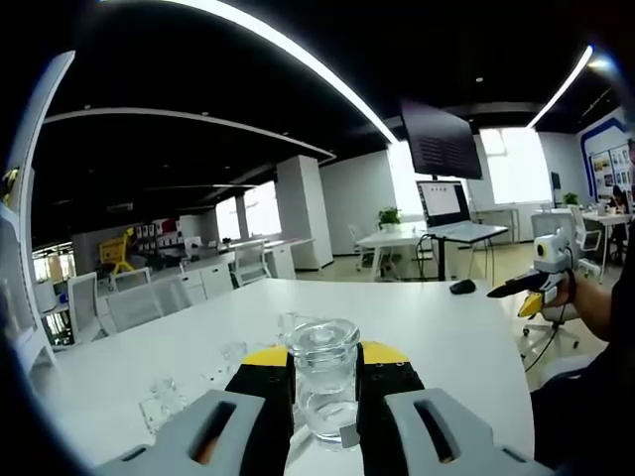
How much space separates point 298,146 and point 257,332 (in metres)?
4.279

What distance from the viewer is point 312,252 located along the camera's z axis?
14.197 ft

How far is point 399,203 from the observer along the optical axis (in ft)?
15.264

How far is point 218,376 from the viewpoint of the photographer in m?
0.357

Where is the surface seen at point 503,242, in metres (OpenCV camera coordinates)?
(3.932, 0.019, 3.356)

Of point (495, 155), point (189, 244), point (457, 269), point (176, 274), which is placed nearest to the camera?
point (176, 274)

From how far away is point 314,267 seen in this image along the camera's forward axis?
14.298ft

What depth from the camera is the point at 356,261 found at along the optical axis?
4.553 meters

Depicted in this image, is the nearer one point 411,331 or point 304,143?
point 411,331

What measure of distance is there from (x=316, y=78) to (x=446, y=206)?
2.474 meters

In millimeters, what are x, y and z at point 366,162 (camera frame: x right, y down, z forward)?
(1057, -1981, 4906)

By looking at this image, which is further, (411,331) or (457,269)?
(457,269)

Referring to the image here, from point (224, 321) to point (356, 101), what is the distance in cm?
281.4

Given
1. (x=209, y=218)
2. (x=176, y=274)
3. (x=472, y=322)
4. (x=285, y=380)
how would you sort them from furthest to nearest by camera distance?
(x=209, y=218) → (x=176, y=274) → (x=472, y=322) → (x=285, y=380)

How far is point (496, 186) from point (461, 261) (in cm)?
203.0

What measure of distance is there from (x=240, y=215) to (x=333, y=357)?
6210mm

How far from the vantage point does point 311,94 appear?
99.36 inches

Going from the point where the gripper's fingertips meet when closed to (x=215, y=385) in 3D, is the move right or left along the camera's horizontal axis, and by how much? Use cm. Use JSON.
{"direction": "left", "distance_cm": 22.7}

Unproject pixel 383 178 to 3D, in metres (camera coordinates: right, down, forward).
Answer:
(1.424, -1.528, 4.751)

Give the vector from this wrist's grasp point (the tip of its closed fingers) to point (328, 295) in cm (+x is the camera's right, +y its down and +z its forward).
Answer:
(2.2, 16.6, 70.8)

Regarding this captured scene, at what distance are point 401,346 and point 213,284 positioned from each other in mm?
2292

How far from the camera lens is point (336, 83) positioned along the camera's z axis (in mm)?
1852

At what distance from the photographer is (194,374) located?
35.3 centimetres

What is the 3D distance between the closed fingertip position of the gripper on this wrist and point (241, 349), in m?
0.178

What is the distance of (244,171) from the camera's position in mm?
4788

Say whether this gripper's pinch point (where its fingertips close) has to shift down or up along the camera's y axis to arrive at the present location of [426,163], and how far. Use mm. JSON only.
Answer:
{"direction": "up", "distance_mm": 364}

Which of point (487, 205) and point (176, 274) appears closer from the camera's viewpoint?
point (176, 274)
